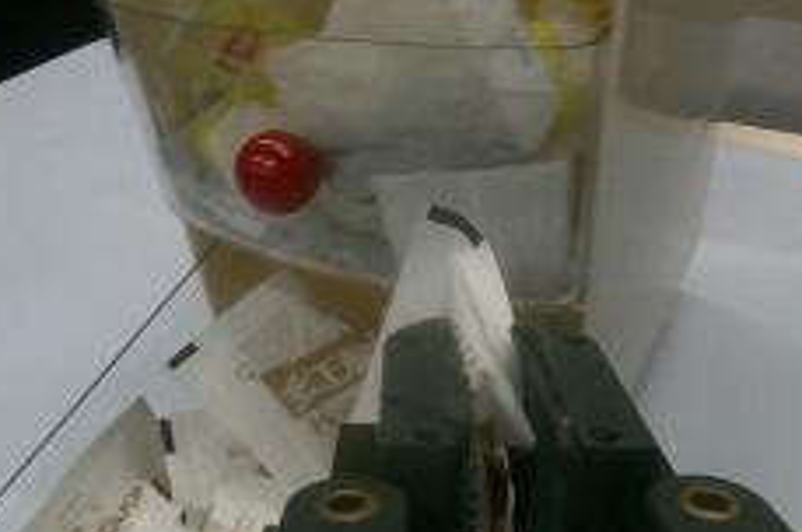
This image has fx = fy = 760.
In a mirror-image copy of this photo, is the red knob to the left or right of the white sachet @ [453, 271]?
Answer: right
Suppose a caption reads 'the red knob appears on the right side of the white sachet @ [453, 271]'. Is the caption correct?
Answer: no
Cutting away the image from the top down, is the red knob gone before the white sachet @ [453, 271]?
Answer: yes
